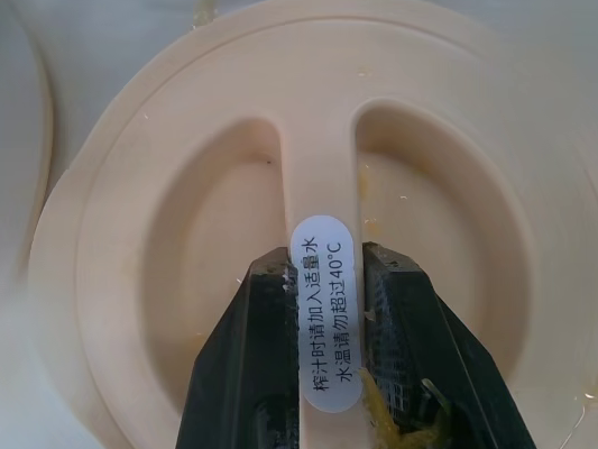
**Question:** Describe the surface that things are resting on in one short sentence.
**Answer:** They are on a smooth, pale whitish-grey surface.

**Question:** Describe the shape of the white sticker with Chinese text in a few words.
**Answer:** Elongated with rounded ends

**Question:** How far does the camera sit from pixel (358, 446), in inches? A rough figure will do. Use a full sentence.
**Answer:** Along the camera's viewing axis, pixel (358, 446) is 3 inches out.

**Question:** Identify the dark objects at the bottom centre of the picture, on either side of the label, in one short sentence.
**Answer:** They are the two black fingers of a gripper.

**Question:** Report the depth value at the flat round cream-yellow lid at pixel (319, 223). [inches] A rough figure will do. Use a full sentence.
**Answer:** The flat round cream-yellow lid at pixel (319, 223) has a depth from the camera of 4 inches.

